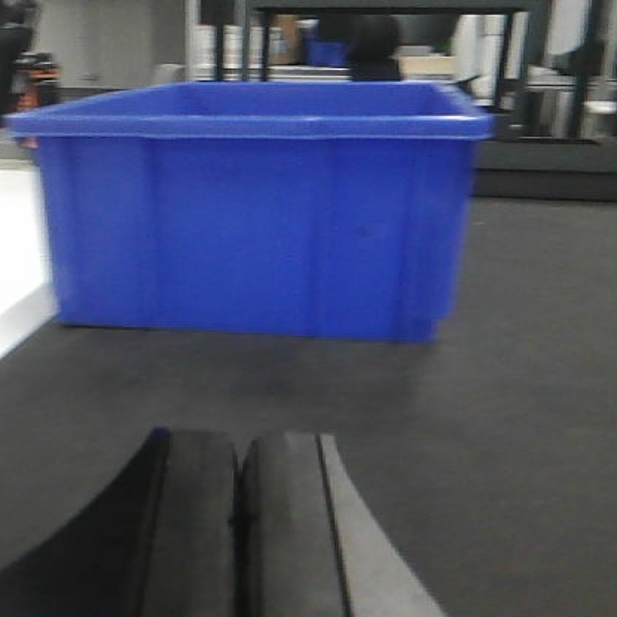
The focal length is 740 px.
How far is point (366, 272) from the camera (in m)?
0.580
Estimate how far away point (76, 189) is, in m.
0.587
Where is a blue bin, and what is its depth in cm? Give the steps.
Pixel: (231, 207)
Edges: (46, 211), (466, 211)
Size in the image = 466 - 46 = 420 px
Physical size: about 32.3 cm
Distance from the camera = focal length * physical size / size in the image = 740 * 32.3 / 420 = 56.9 cm
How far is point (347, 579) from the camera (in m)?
0.084
